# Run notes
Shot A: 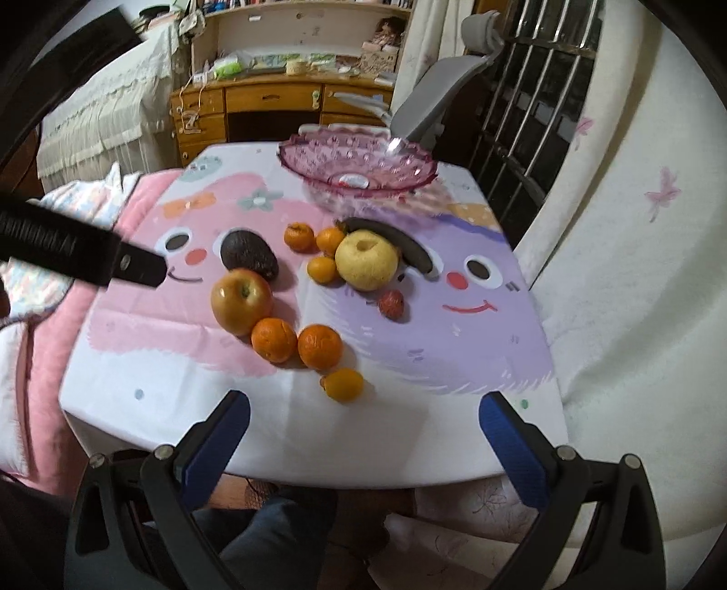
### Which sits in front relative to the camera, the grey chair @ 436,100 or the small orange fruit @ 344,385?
the small orange fruit

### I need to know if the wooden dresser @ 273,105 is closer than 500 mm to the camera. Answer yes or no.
no

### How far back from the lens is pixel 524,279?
approx. 399 mm

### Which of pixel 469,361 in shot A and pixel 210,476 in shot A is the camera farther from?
pixel 469,361 in shot A

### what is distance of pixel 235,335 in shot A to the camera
approx. 260 mm

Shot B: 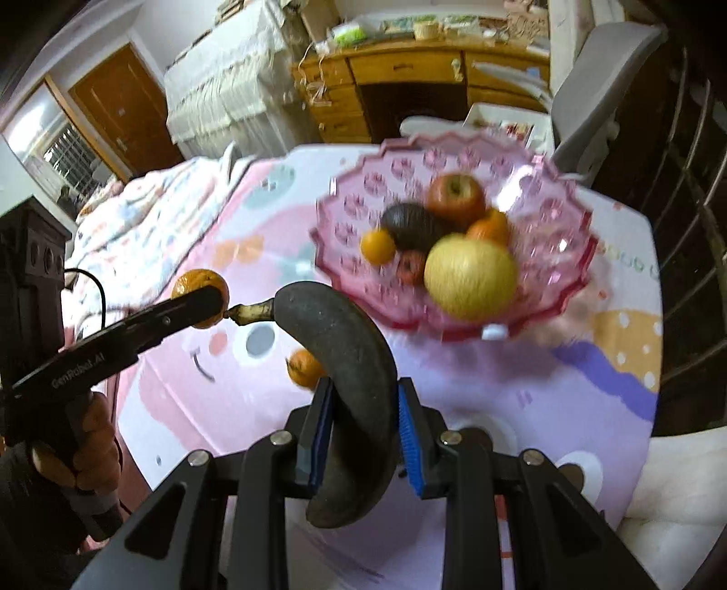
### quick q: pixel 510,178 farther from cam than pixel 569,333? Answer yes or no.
yes

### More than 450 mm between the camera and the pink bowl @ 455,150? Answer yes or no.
no

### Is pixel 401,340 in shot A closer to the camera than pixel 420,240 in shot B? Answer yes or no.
no

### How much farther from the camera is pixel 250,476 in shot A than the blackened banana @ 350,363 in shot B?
88 mm

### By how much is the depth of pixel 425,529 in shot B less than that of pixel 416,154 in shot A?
297 mm

